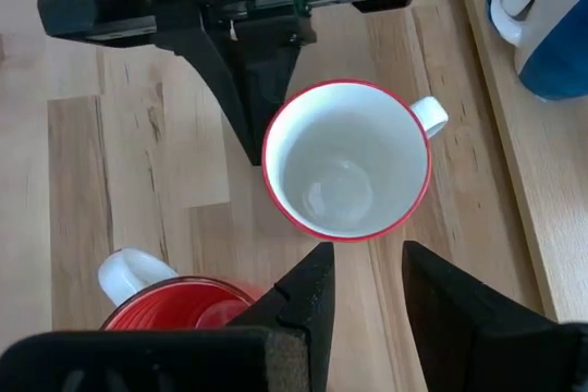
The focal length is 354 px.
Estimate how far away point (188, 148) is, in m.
0.276
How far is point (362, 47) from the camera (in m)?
0.304
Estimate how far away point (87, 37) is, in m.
0.173
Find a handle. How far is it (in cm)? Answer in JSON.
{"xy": [429, 109], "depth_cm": 19.4}
